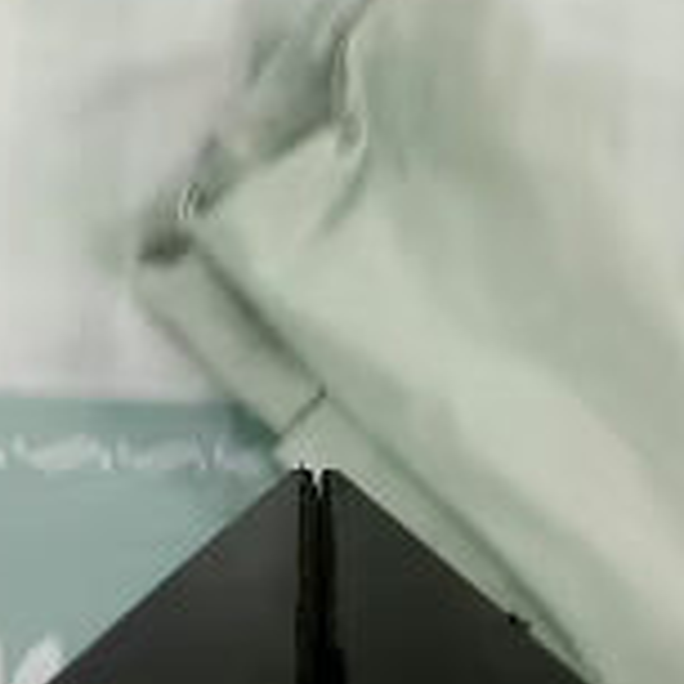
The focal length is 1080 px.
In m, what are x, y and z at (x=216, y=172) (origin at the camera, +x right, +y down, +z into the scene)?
(-0.043, -0.059, 0.373)

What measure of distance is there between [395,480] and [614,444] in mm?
111

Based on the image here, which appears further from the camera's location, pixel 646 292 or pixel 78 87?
pixel 646 292

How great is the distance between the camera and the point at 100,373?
1.149ft

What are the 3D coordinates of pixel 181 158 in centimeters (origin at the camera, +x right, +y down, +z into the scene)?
(-5.5, -6.3, 36.6)

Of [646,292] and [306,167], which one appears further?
[646,292]

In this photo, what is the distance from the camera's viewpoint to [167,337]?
0.362m

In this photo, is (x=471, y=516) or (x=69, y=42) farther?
(x=471, y=516)

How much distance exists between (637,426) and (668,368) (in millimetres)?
33

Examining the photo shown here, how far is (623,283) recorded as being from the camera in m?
0.469

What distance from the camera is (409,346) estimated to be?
41.2 centimetres

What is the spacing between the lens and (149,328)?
35.9cm

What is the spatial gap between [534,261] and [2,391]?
8.70 inches

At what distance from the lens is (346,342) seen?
1.304 ft

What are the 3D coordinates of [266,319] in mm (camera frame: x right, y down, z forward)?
(-27, -8, 381)

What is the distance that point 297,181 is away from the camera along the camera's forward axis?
0.389 m

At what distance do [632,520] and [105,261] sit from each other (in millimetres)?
249

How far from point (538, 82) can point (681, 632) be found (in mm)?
242

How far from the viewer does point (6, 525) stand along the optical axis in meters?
0.332

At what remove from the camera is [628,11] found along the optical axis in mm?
477

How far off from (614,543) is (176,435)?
19.7 cm
